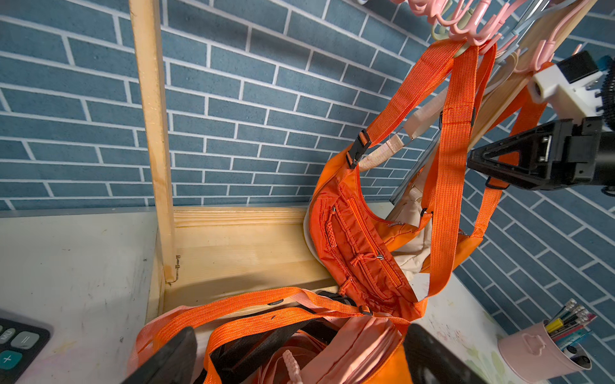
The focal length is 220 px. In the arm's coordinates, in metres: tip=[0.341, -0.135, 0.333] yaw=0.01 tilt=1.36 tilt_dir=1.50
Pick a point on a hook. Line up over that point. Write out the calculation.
Hook: at (479, 36)
Going straight down, the gripper lands: below the picture
Error right in the picture ≈ 0.187 m
Error up in the picture ≈ 0.299 m
Picture right, in the arm's axes = (cos(yaw), sin(yaw)) = (cos(0.01), sin(0.01)) = (1.000, 0.010)
Picture up, in the arm's axes = (-sin(yaw), cos(yaw)) = (-0.010, 1.000)
Move = error right · picture right + error up · picture up = 0.187 · (1.000, 0.010) + 0.299 · (-0.010, 1.000) = (0.184, 0.301) m
Goal = tip + move = (0.341, -0.135) + (0.184, 0.301) = (0.525, 0.166) m
Distance to move = √(0.184² + 0.301²) = 0.353 m
Lined up already (within 0.02 m)? 0.353 ≥ 0.02, so no
